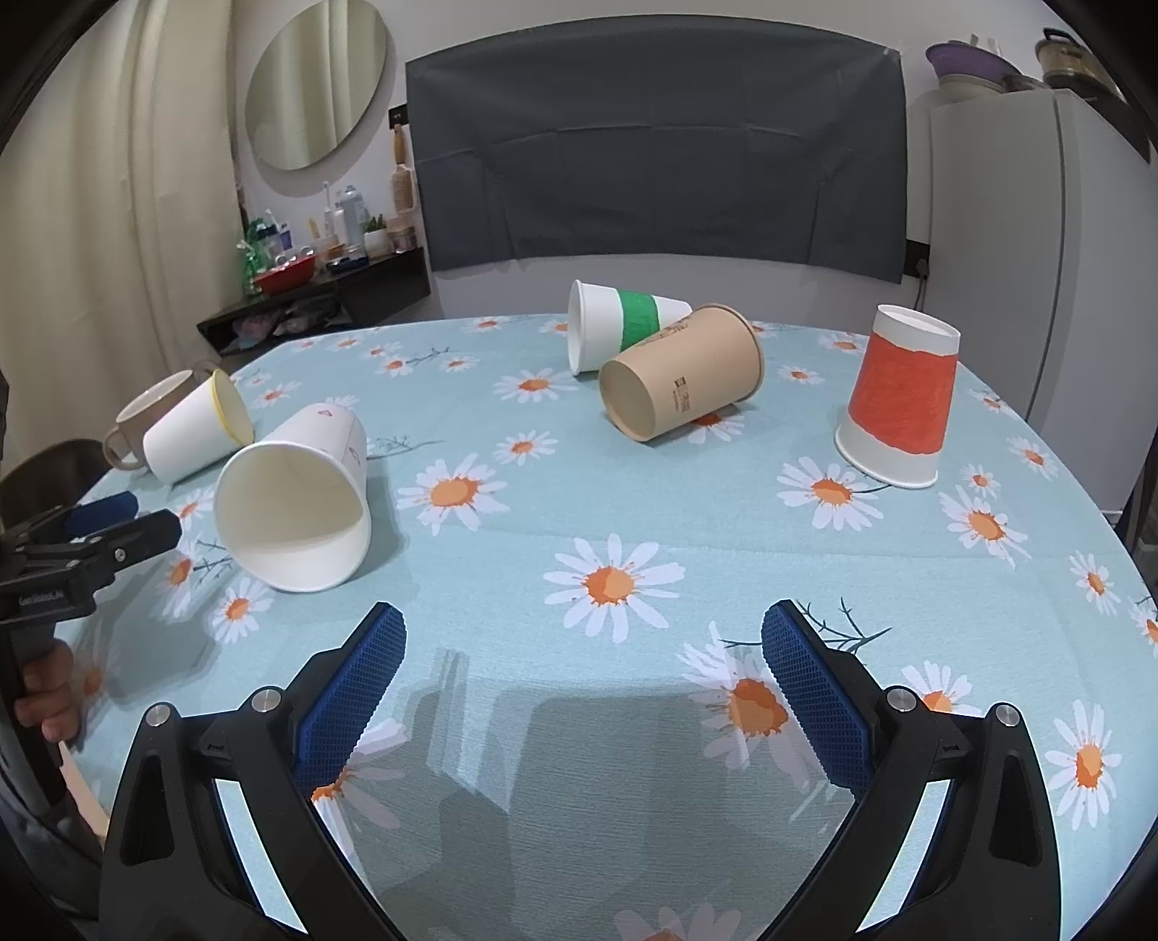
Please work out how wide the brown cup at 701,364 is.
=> Best guess: 0.054 m.
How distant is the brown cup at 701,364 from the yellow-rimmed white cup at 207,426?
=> Around 0.357 m.
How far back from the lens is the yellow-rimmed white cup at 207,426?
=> Around 0.253 m.
